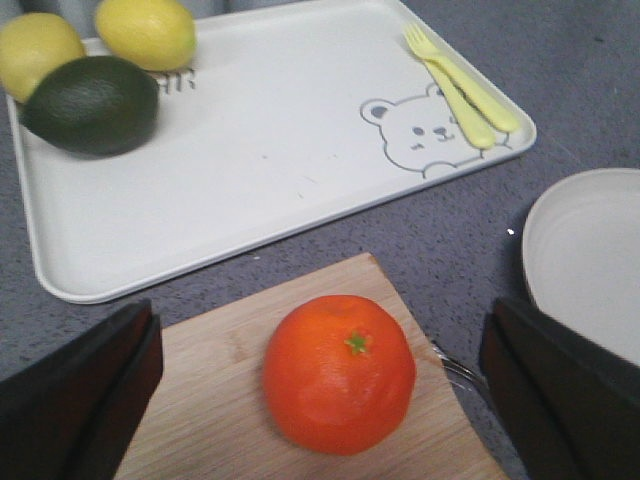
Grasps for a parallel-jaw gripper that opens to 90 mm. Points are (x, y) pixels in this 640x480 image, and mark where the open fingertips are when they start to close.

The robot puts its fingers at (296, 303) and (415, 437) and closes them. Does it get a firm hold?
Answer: Yes

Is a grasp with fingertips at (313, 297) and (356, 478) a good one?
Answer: Yes

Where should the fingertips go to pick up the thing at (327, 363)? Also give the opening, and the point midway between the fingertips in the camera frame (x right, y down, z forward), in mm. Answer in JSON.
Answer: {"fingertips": [[249, 348], [428, 407]], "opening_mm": 90, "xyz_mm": [8, 77, 237]}

